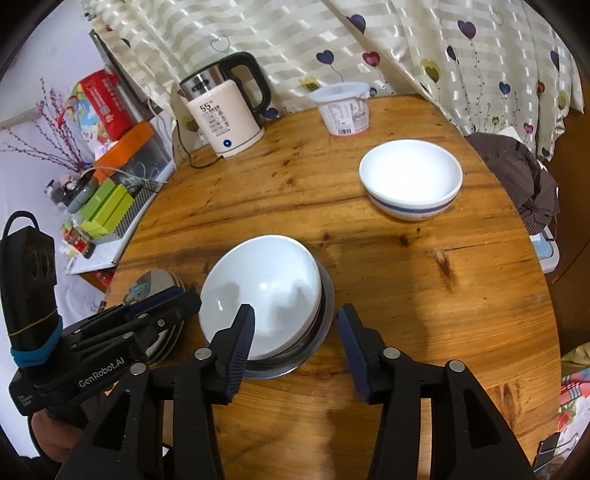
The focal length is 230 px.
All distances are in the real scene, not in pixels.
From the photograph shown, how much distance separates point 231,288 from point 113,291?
15.41 inches

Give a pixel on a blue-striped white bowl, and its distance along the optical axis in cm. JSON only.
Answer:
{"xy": [411, 181], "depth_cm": 23.3}

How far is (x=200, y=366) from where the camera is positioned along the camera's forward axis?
0.068m

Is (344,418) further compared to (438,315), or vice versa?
(438,315)

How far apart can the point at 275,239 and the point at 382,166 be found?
0.484 ft

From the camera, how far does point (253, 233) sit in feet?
1.029

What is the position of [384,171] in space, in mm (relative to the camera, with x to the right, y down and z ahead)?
(103, -90, 233)

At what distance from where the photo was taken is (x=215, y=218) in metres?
0.373

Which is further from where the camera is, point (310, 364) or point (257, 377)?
point (310, 364)

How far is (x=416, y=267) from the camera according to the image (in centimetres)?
20.3

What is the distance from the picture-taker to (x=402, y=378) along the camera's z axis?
0.061 meters

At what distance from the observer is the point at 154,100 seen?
1.497 feet

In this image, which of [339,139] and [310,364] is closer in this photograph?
[310,364]

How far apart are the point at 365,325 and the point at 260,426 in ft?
0.452

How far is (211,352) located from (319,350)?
137 millimetres

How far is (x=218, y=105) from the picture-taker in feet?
1.363

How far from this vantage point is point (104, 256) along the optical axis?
0.529 meters

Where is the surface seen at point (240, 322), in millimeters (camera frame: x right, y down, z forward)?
(-26, 34, 102)
